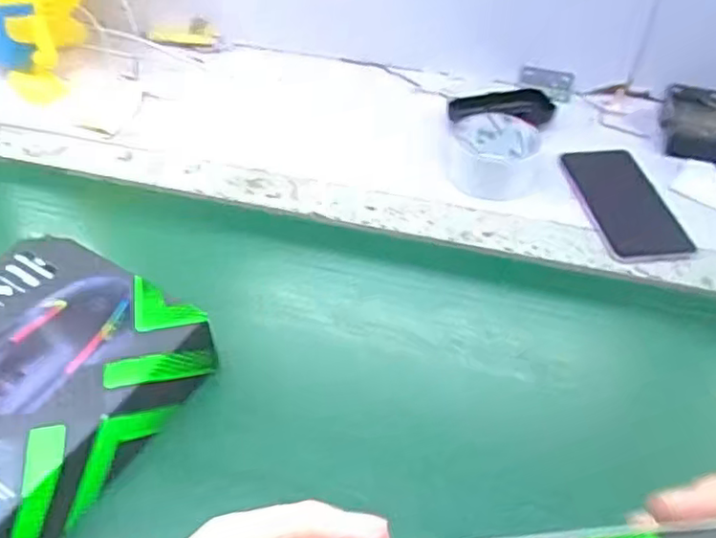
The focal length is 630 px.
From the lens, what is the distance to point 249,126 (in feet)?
2.21

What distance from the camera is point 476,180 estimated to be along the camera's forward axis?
601mm

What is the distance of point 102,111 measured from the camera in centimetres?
68.9

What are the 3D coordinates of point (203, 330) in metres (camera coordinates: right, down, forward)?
(-0.103, 0.041, 0.422)

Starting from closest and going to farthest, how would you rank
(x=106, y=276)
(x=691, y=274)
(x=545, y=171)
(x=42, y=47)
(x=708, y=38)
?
(x=106, y=276) < (x=691, y=274) < (x=545, y=171) < (x=42, y=47) < (x=708, y=38)

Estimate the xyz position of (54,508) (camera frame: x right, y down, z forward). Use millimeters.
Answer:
(-171, 135, 357)

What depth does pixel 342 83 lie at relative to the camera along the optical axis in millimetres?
722

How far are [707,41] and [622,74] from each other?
46.3 cm

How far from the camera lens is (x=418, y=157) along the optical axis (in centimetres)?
62.2

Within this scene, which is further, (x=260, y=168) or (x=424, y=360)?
(x=260, y=168)

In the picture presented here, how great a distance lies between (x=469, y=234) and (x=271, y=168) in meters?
0.21

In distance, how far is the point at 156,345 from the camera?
1.325ft

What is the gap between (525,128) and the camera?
611 millimetres

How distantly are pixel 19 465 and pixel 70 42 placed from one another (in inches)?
23.17

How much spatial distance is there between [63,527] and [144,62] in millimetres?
554

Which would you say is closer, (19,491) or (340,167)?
(19,491)

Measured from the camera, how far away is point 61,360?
39.5cm

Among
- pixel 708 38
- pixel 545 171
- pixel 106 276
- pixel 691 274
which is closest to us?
pixel 106 276

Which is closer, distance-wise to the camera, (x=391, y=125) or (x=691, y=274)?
(x=691, y=274)

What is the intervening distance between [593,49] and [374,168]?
0.28m

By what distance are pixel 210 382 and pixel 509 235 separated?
0.28 metres

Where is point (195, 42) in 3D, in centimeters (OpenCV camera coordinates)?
(-19.9, -27.7, 77.8)

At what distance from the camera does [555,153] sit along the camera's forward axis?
2.060ft
